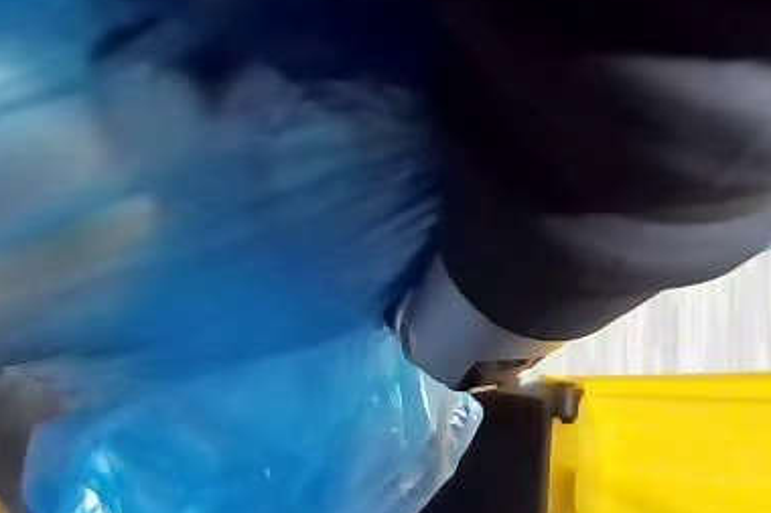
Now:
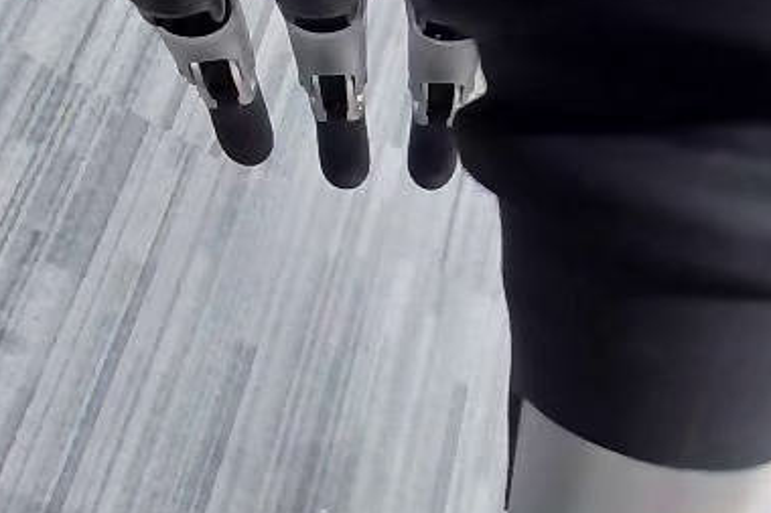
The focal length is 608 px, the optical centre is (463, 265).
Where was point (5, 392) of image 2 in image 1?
out of view
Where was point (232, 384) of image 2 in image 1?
out of view
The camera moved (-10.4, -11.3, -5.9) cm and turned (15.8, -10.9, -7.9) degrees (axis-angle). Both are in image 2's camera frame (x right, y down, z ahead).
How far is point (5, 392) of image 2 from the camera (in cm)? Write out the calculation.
In image 1: out of view, so can't triangulate
Depth ≈ 47.5 cm
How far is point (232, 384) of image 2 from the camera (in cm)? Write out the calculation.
In image 1: out of view, so can't triangulate
Depth ≈ 57.9 cm
